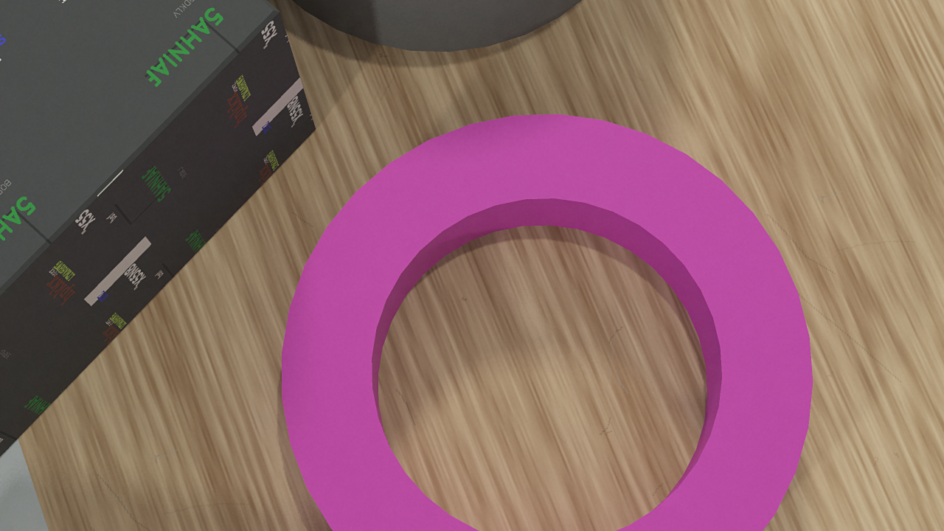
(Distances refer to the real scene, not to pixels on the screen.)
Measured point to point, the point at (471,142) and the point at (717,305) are 6.5 cm apart.
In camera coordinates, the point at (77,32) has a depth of 32.7 cm.
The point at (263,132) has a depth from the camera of 37.3 cm.
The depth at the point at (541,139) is 37.8 cm.
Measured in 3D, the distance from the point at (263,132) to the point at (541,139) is 6.2 cm.
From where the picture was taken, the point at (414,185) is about 37.5 cm away.
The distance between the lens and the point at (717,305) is 36.9 cm.
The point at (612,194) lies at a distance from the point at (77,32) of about 12.1 cm.
